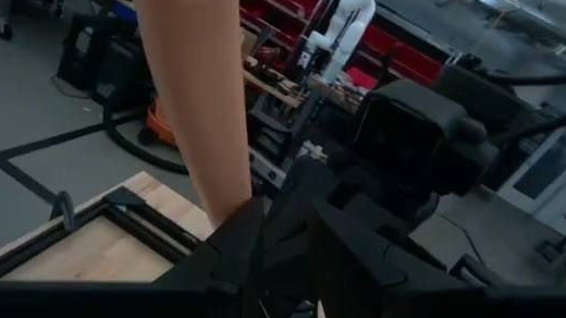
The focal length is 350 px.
[request] Checking: how far is the orange handle at [233, 203] from my camera right now (feet)? Return JSON.
[reply] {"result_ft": 0.3}
[request] How far into the scene is the point at [84, 138], counting from the camera (feet)? Return JSON.
[reply] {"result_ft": 7.3}
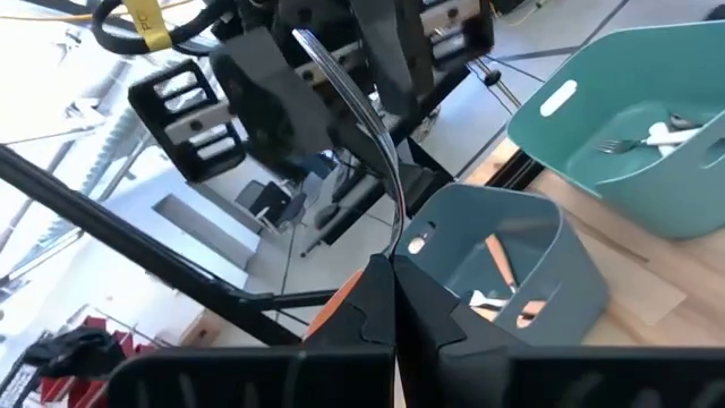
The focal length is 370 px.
[request] Checking: how far is the point at [279, 337] from my camera right now (feet)? Return JSON.
[reply] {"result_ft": 2.1}
[request] How far into the scene is the point at [501, 18], counting from the camera (feet)? Return JSON.
[reply] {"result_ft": 14.3}
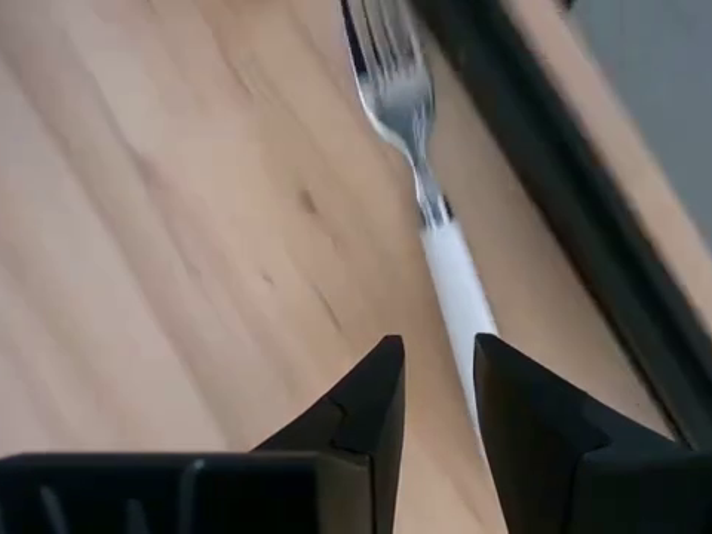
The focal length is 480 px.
[request] Checking: how far is the black frame rail at [579, 223] from my camera right now (feet)? Return JSON.
[reply] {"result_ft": 0.5}
[request] How far into the scene is the point at [312, 24], counting from the camera (feet)? Return JSON.
[reply] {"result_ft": 0.5}
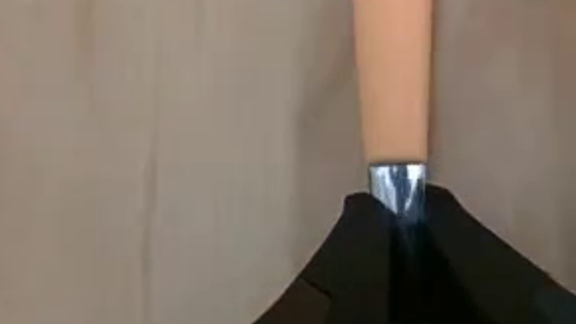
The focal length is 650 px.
[request] Checking: how far is the point at [505, 102] from my camera right now (feet)? Return JSON.
[reply] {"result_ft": 0.3}
[request] How far into the scene is the point at [501, 307], counting from the camera (feet)? Return JSON.
[reply] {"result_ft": 0.2}
